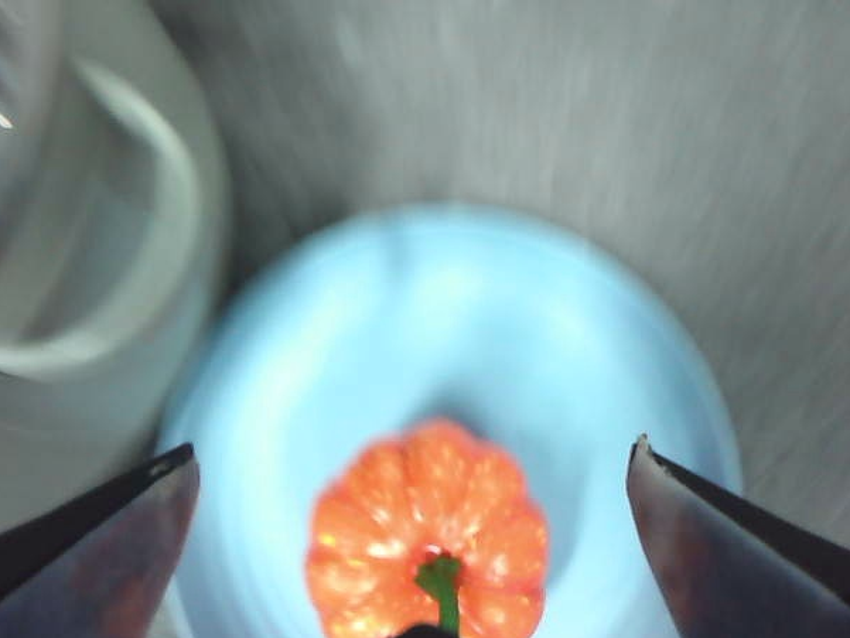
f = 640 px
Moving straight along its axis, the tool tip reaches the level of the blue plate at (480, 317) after 12 cm.
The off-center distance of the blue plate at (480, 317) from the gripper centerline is 3 cm right.
